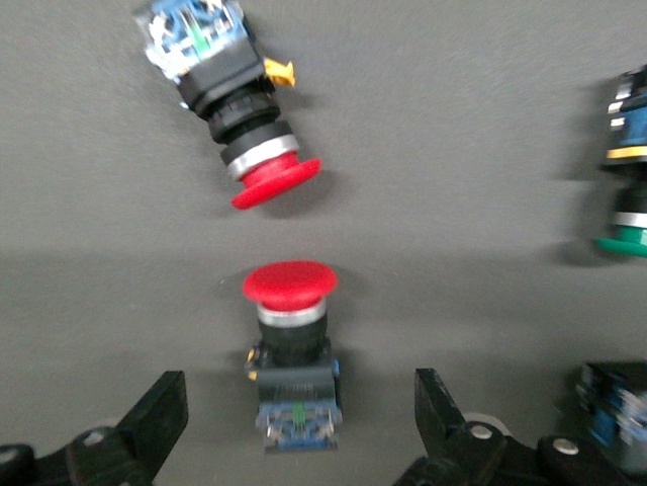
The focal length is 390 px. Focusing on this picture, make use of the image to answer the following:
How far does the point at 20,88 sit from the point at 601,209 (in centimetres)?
26.1

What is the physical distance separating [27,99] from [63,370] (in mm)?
126

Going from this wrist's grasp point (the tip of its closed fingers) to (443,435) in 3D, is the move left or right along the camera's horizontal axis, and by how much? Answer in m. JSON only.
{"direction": "right", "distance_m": 0.045}

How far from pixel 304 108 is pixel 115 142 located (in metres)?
0.084

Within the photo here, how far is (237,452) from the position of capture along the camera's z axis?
0.202 meters

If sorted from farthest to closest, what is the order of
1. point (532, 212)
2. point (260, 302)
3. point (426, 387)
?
point (532, 212), point (260, 302), point (426, 387)

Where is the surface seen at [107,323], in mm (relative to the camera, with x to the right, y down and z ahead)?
(-105, 36, 187)

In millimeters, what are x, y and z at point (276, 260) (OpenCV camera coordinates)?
(-23, 6, 182)

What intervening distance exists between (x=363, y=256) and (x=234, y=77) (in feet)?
0.304

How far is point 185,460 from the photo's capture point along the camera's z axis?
20.2 centimetres

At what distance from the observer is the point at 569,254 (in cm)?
18.3

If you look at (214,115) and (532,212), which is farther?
(532,212)

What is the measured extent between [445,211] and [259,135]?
0.090 metres

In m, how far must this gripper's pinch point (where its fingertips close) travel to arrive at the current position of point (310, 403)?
0.005

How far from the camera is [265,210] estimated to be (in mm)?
177

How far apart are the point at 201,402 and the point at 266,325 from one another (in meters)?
0.072

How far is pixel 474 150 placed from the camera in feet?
0.568

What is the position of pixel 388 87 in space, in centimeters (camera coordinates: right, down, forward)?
(2.7, -6.8, 16.7)

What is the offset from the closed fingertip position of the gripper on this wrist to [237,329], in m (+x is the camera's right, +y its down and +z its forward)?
(-0.033, -0.023, 0.024)

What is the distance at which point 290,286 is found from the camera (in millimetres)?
153

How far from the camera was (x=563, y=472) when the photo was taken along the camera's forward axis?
88mm

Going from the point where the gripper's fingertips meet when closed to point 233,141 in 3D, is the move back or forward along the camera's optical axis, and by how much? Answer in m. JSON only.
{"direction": "back", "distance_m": 0.021}

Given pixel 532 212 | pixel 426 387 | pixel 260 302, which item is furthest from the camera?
pixel 532 212

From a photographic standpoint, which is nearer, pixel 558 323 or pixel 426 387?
pixel 426 387

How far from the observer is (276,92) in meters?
0.167

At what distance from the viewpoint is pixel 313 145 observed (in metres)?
0.172

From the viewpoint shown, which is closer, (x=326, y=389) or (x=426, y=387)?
(x=426, y=387)
